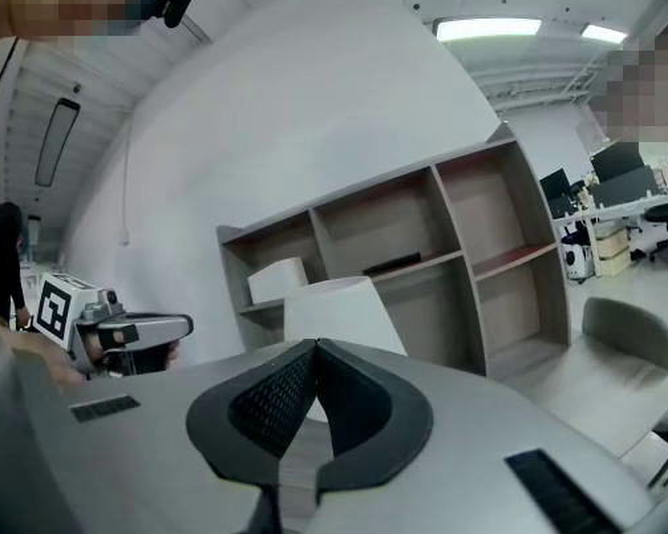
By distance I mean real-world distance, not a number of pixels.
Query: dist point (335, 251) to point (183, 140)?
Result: 1.01 m
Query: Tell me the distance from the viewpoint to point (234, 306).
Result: 0.57 m
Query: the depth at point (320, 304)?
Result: 0.28 m
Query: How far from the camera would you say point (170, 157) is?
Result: 0.79 m
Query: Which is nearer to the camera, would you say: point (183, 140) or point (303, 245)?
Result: point (303, 245)
